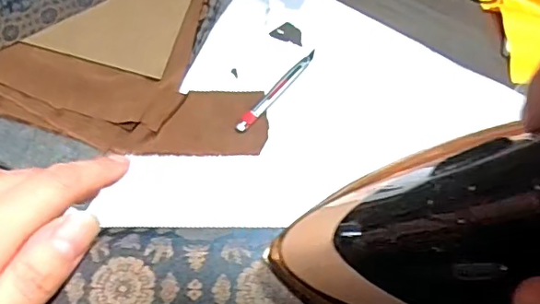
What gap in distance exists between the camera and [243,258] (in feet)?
0.657

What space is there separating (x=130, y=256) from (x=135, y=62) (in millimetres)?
513

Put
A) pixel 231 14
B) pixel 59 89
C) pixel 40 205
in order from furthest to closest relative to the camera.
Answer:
1. pixel 231 14
2. pixel 59 89
3. pixel 40 205

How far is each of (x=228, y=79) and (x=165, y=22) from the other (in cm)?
11.4

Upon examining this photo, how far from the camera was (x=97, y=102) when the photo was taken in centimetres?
66.2

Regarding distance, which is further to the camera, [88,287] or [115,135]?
[115,135]

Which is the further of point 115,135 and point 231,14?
point 231,14

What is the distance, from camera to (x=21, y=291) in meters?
0.176

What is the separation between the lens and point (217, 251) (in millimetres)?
201

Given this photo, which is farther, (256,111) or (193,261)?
(256,111)

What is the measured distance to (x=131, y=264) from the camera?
198 millimetres

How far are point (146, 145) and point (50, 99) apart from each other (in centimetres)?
13.5

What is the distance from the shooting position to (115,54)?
672 mm

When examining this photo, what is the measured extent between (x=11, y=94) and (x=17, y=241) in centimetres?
56.4

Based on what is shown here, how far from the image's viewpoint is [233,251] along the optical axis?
0.660ft

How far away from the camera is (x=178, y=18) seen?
70.4 cm

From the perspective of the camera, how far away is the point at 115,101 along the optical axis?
0.664 metres

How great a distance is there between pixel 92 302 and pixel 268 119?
0.516m

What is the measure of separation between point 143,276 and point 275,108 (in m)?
0.514

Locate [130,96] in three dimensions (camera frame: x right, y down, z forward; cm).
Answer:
(-17.9, -7.2, 66.5)

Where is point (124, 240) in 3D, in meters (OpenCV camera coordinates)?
(-0.057, 0.035, 0.203)

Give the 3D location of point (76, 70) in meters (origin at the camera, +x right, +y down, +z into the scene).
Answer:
(-0.248, -0.105, 0.665)

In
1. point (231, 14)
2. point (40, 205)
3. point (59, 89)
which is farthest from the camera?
point (231, 14)
